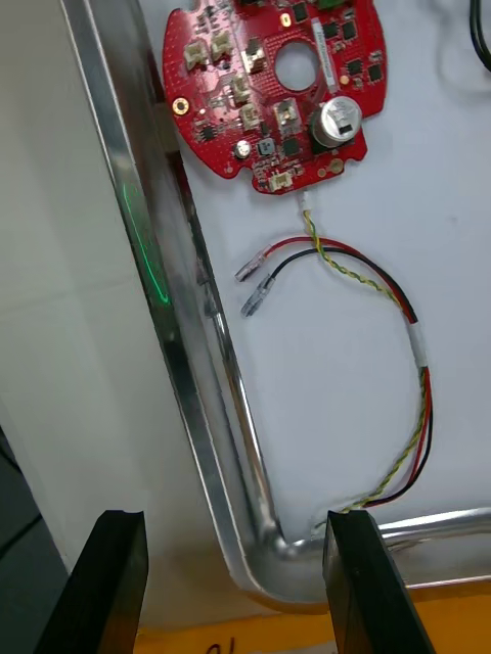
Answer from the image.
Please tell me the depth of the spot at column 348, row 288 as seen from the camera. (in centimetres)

19.0 cm

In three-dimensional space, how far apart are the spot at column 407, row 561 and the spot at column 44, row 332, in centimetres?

22.7 cm

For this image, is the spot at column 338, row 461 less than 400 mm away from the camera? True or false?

True

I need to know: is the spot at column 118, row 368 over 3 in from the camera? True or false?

True

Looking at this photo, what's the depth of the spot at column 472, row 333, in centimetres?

19.3 cm

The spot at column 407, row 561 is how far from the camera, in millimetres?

214 mm

